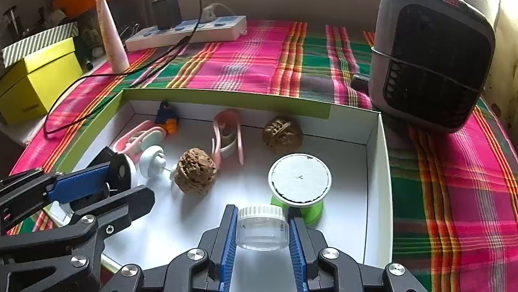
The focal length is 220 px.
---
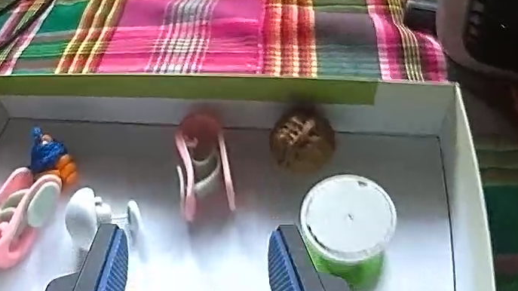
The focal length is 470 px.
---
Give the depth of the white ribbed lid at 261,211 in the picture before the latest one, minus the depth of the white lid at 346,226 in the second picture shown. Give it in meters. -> -0.046 m
